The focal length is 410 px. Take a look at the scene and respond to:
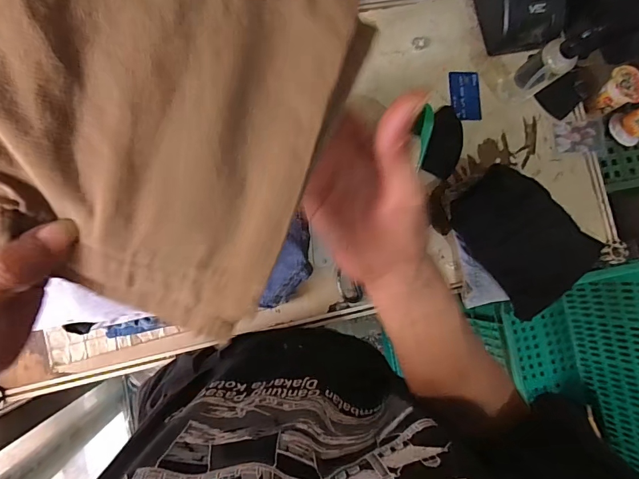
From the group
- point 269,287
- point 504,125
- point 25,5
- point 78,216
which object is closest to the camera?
point 25,5

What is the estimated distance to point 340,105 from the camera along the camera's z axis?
0.207 metres

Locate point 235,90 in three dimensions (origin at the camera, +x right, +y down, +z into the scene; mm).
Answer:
(-39, -69, 192)

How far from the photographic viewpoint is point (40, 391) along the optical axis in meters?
0.566

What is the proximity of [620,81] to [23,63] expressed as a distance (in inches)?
35.60

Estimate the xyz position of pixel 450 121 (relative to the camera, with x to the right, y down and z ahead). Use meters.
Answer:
(0.218, -0.197, 0.694)

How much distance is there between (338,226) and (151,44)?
6.10 inches

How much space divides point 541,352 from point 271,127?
1.120m

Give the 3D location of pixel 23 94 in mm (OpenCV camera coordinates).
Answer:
(-125, -61, 172)

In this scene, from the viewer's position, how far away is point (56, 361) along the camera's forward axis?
1.852 ft

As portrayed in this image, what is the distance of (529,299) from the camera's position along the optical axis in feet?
2.135

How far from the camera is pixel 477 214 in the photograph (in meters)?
0.656

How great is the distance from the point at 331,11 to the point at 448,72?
0.581 metres

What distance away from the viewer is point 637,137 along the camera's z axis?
0.821 m

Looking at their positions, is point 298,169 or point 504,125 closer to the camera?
point 298,169

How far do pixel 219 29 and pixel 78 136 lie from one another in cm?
7.9

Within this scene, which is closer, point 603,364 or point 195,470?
point 195,470

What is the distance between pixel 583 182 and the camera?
72.0cm

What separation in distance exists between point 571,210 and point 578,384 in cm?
58.5

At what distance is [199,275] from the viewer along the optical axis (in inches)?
8.08

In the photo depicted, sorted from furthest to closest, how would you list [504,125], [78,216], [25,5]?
1. [504,125]
2. [78,216]
3. [25,5]

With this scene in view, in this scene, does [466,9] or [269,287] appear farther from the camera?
[466,9]

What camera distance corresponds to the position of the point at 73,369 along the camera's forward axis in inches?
22.32
